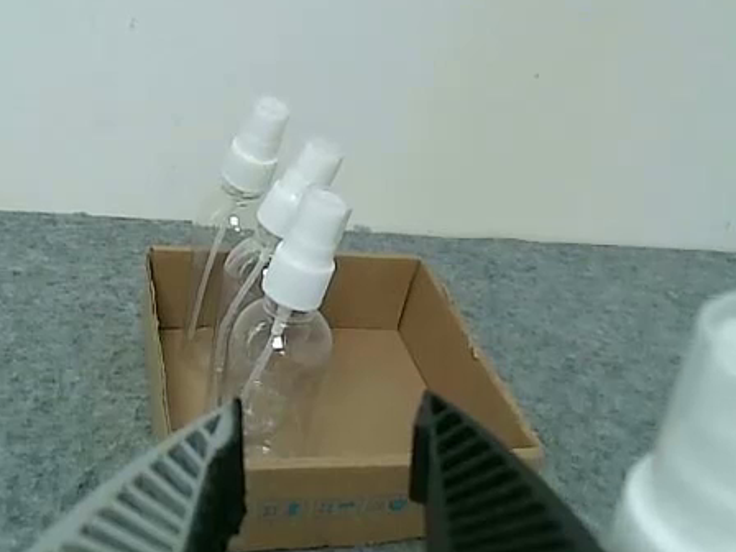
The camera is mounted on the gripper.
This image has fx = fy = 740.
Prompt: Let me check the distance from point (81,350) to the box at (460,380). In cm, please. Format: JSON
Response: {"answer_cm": 20.2}

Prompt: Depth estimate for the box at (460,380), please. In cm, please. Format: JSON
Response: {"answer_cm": 38.8}

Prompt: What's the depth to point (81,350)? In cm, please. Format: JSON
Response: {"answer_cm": 38.6}

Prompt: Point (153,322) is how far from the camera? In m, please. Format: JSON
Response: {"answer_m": 0.340}

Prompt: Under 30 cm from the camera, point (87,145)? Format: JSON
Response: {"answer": false}

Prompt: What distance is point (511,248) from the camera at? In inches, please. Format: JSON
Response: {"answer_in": 23.2}

